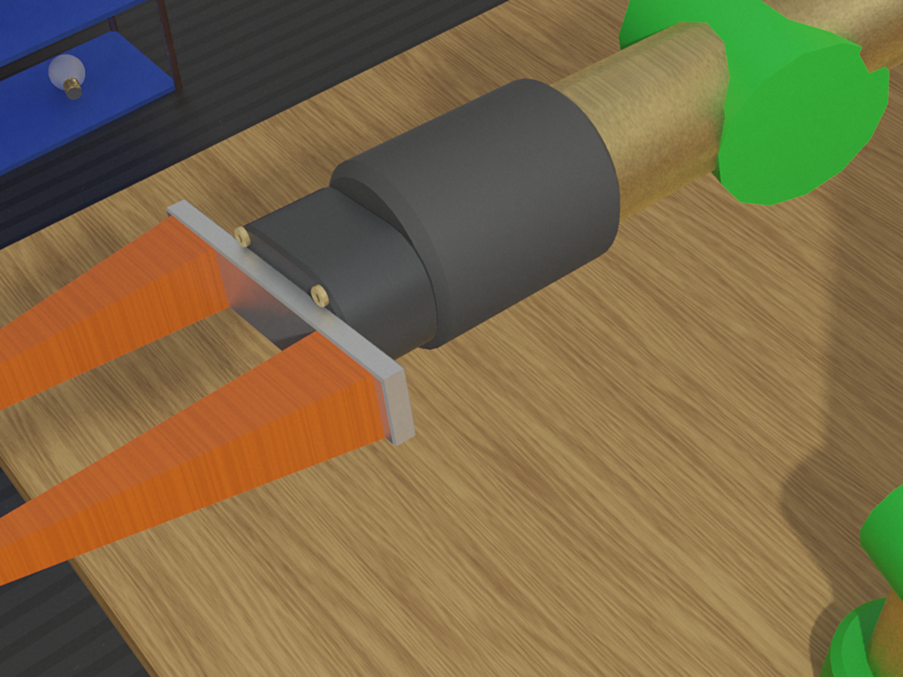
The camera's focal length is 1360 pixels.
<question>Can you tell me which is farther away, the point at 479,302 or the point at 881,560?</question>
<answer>Looking at the point at 479,302 and the point at 881,560, the one further back is the point at 881,560.</answer>
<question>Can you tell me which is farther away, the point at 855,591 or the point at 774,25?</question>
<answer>Looking at the point at 855,591 and the point at 774,25, the one further back is the point at 855,591.</answer>
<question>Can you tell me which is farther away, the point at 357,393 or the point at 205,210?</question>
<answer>Looking at the point at 357,393 and the point at 205,210, the one further back is the point at 205,210.</answer>
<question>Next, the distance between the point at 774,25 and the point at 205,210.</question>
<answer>Measured point to point, the point at 774,25 and the point at 205,210 are 52.5cm apart.</answer>
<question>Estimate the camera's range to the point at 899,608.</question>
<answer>In this image, the depth of the point at 899,608 is roughly 53.3cm.</answer>
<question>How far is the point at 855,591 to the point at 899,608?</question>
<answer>The point at 855,591 and the point at 899,608 are 10.7cm apart.</answer>
